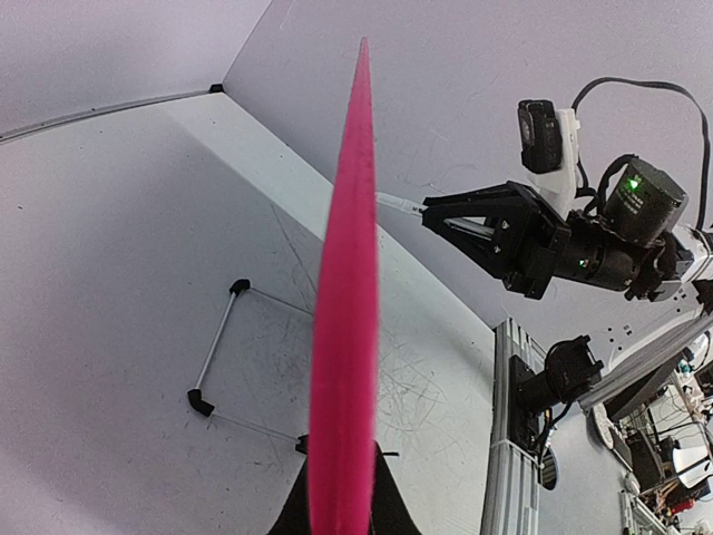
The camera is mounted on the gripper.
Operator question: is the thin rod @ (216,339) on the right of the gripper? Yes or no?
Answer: No
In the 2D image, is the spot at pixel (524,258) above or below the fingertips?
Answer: Above
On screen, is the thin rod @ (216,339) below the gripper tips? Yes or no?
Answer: No
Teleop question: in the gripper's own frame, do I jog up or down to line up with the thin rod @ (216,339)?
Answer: Down
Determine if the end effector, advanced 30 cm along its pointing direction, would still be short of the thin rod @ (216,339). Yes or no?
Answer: No
